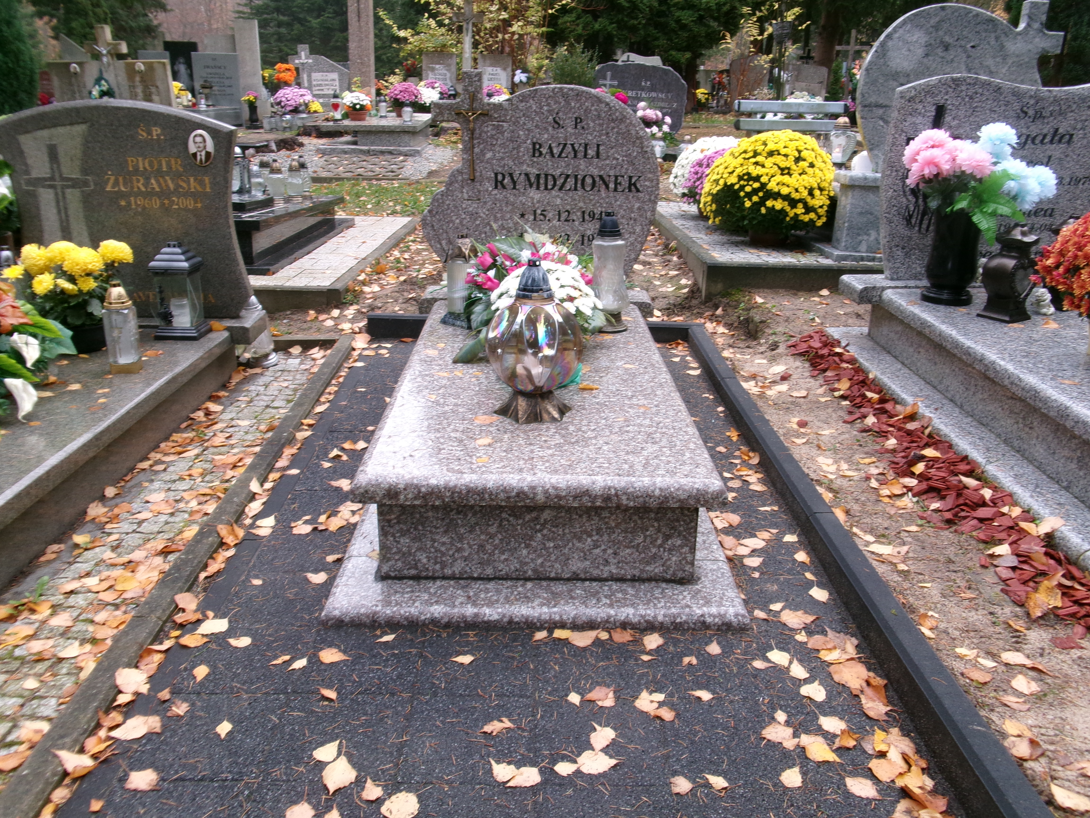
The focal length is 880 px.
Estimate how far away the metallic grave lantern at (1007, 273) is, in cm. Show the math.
Edges: (1019, 225), (1008, 323)
Actual span ≈ 33.8 cm
Span in pixels = √((1019 − 1008)² + (323 − 225)²) = 99 px
Depth = focal length × actual span ÷ span in pixels = 880 × 33.8 ÷ 99 = 300.4 cm
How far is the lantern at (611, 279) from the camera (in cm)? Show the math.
Edges: (604, 211), (614, 332)
Actual span ≈ 39.2 cm
Span in pixels = √((614 − 604)² + (332 − 211)²) = 121 px
Depth = focal length × actual span ÷ span in pixels = 880 × 39.2 ÷ 121 = 285.1 cm
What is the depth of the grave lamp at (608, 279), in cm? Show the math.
Edges: (605, 211), (615, 332)
Actual span ≈ 39.2 cm
Span in pixels = √((615 − 605)² + (332 − 211)²) = 121 px
Depth = focal length × actual span ÷ span in pixels = 880 × 39.2 ÷ 121 = 285.1 cm
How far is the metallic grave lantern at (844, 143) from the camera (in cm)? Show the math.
Edges: (844, 115), (844, 164)
Actual span ≈ 27.5 cm
Span in pixels = 164 − 115 = 49 px
Depth = focal length × actual span ÷ span in pixels = 880 × 27.5 ÷ 49 = 493.9 cm
